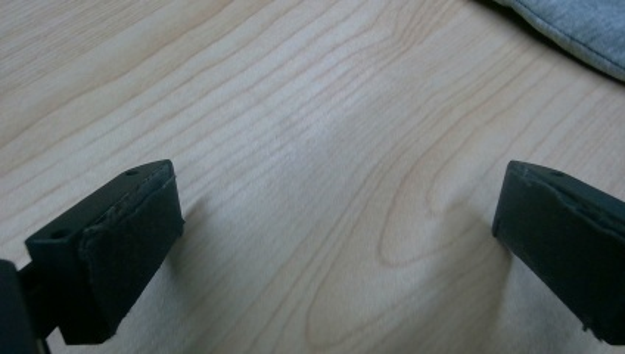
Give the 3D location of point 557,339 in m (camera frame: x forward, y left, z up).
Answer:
(0.085, -0.066, -0.043)

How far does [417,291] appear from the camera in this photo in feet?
0.292

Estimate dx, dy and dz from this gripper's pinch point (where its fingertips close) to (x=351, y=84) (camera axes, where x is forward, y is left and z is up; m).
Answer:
(0.006, -0.004, 0.036)

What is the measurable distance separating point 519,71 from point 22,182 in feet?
0.581

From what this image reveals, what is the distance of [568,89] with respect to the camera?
0.391 ft

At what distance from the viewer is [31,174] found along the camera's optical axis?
10.0 cm

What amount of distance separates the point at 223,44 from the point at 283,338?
0.348 feet

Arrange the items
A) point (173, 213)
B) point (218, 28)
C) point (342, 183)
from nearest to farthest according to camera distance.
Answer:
point (173, 213)
point (342, 183)
point (218, 28)

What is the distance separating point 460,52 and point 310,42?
0.059 meters

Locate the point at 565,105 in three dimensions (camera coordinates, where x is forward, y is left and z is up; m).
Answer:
(0.116, -0.093, 0.026)

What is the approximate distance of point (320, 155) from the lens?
106mm

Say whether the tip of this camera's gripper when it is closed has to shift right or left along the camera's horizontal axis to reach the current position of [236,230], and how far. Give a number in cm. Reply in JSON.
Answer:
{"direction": "left", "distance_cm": 3.2}

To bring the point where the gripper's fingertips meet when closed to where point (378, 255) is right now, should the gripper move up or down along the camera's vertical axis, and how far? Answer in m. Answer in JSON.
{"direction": "down", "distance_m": 0.021}

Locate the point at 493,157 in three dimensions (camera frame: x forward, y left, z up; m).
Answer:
(0.107, -0.061, 0.007)

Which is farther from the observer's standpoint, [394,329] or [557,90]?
[557,90]

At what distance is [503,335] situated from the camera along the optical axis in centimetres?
8.5

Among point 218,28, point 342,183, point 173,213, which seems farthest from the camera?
point 218,28

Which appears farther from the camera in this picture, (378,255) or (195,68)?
(195,68)

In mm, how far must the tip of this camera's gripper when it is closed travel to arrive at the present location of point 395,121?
29

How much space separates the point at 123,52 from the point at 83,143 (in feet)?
0.134

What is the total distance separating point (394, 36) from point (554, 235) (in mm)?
94

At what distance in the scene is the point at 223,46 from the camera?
12.4cm

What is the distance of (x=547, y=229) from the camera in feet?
0.226

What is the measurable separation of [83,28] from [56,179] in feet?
0.219

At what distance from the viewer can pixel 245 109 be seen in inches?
4.42

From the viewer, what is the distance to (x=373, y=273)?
9.1 cm
